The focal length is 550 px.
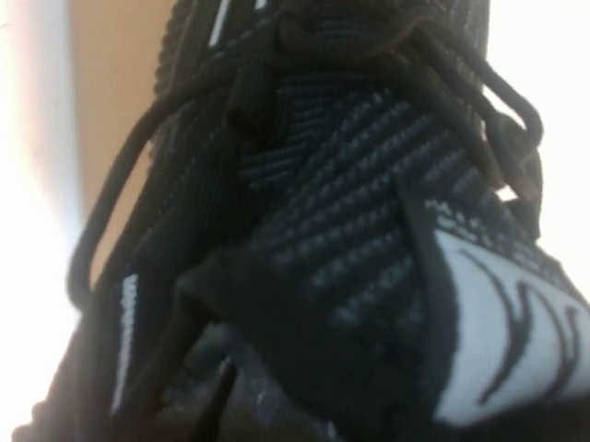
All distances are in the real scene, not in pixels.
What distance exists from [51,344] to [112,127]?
0.460ft

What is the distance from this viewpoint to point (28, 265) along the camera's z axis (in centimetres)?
33.3

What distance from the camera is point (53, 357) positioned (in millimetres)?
346

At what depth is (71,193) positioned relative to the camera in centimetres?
35.2

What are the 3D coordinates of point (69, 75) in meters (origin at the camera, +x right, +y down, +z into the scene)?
(-0.133, -0.093, 0.342)

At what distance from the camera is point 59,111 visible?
0.348 metres

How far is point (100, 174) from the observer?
32.7cm

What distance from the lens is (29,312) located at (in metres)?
0.333

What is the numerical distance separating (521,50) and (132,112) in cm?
37.9

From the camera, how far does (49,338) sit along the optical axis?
0.342 metres

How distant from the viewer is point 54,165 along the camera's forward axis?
0.345 m

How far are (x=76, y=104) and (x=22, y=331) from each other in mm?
139

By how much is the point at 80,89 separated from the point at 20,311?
5.37 inches

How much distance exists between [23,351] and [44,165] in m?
0.112

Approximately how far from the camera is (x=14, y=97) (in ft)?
1.074

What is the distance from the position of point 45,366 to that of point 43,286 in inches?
1.93

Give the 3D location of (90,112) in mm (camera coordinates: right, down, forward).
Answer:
(-115, -67, 328)

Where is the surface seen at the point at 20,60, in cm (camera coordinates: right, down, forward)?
(-15.7, -9.9, 33.0)
